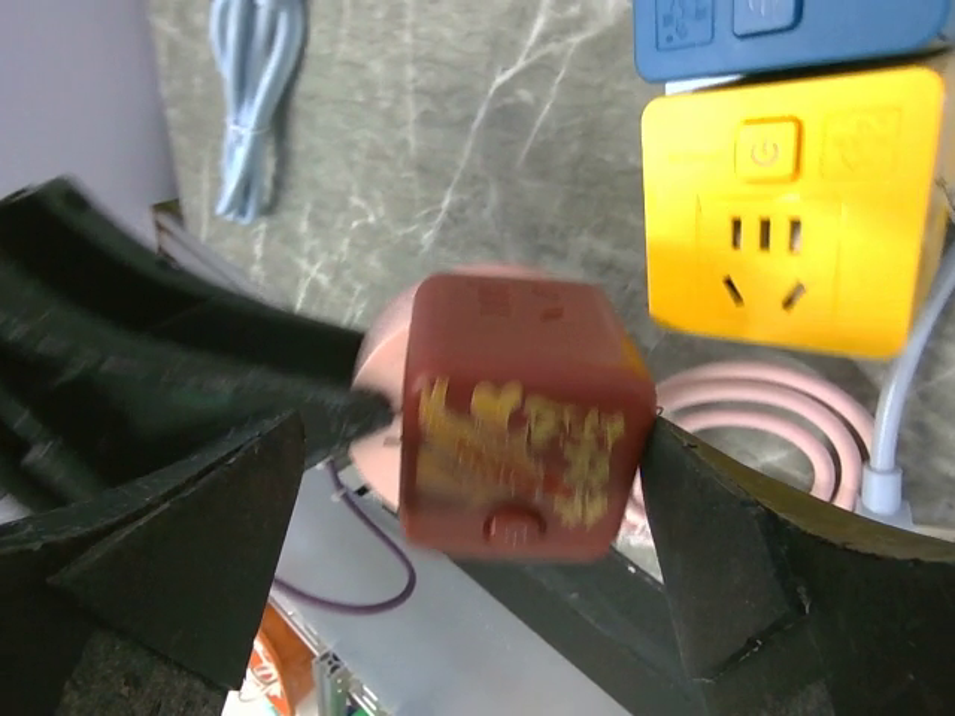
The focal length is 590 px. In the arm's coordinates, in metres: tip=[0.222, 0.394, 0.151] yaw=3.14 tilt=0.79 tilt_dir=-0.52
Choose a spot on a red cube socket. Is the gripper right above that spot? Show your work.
Red cube socket: at (528, 410)
Spot straight below the gripper: (467, 428)
Gap right in the image ≈ 0.021 m
Gap up in the image ≈ 0.016 m
Image right, in the arm's axes = (cos(yaw), sin(yaw)) = (cos(3.14), sin(3.14)) = (-1.000, 0.002)
Image up, in the arm's axes = (-sin(yaw), cos(yaw)) = (-0.002, -1.000)
Move = gap right * image right + gap up * image up = 0.021 * (-1.000, 0.002) + 0.016 * (-0.002, -1.000) = (-0.021, -0.016) m
New position = tip + move = (0.222, 0.394) + (-0.021, -0.016) = (0.201, 0.378) m
Length of the move = sqrt((-0.021)^2 + (-0.016)^2) = 0.026 m
Lined up (within 0.02 m)? 0.026 >= 0.02, so no
